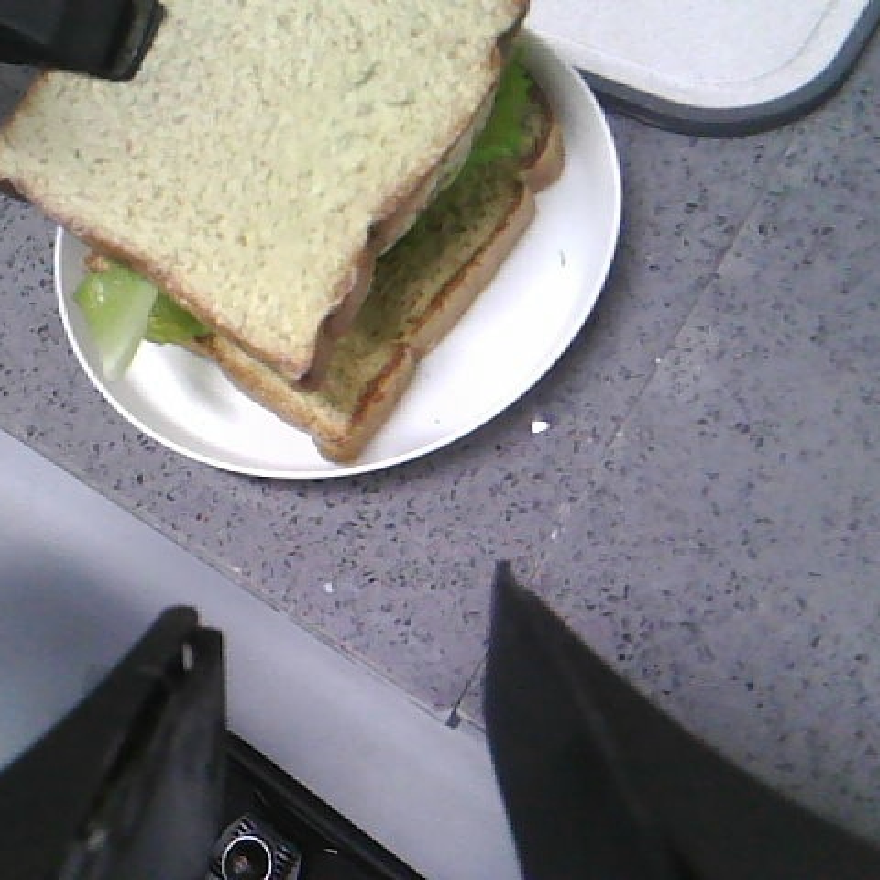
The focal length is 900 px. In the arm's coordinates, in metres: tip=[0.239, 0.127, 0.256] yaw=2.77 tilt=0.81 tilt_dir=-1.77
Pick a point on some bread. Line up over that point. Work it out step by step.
Bread: at (248, 149)
Spot straight below the gripper: (448, 756)
Gap right in the picture ≈ -0.037 m
Gap up in the picture ≈ 0.147 m
Picture right, in the arm's axes = (cos(yaw), sin(yaw)) = (cos(2.77), sin(2.77)) = (-0.932, 0.363)
Picture up, in the arm's axes = (-sin(yaw), cos(yaw)) = (-0.363, -0.932)
Move = gap right × picture right + gap up × picture up = -0.037 × (-0.932, 0.363) + 0.147 × (-0.363, -0.932) = (-0.019, -0.150) m
Goal = tip + move = (0.239, 0.127) + (-0.019, -0.150) = (0.220, -0.023) m
Distance to move = √((-0.019)² + (-0.150)²) = 0.151 m
Lined up before the move (within 0.02 m)? 0.151 ≥ 0.02, so no
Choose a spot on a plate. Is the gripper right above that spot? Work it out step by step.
Plate: at (521, 312)
Spot straight below the gripper: (448, 756)
Gap right in the picture ≈ 0.032 m
Gap up in the picture ≈ 0.126 m
Picture right, in the arm's axes = (cos(yaw), sin(yaw)) = (cos(2.77), sin(2.77)) = (-0.932, 0.363)
Picture up, in the arm's axes = (-sin(yaw), cos(yaw)) = (-0.363, -0.932)
Move = gap right × picture right + gap up × picture up = 0.032 × (-0.932, 0.363) + 0.126 × (-0.363, -0.932) = (-0.076, -0.106) m
Goal = tip + move = (0.239, 0.127) + (-0.076, -0.106) = (0.163, 0.021) m
Distance to move = √((-0.076)² + (-0.106)²) = 0.130 m
Lined up (within 0.02 m)? 0.130 ≥ 0.02, so no
